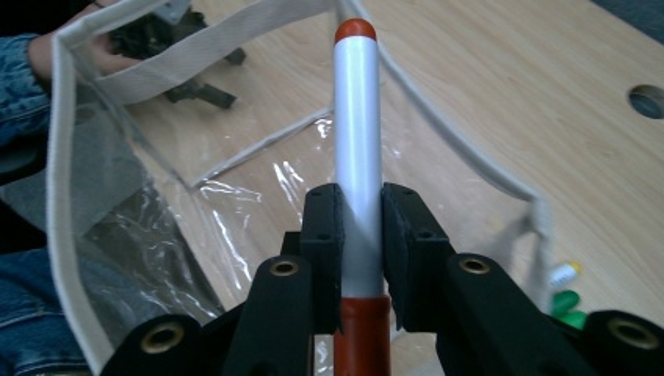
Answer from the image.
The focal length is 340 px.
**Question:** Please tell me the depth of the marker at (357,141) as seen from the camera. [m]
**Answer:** 0.116m

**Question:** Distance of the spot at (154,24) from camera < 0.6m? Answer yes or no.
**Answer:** yes

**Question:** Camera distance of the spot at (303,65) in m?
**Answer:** 0.444m

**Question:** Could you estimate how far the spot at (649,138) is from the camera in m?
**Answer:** 0.374m

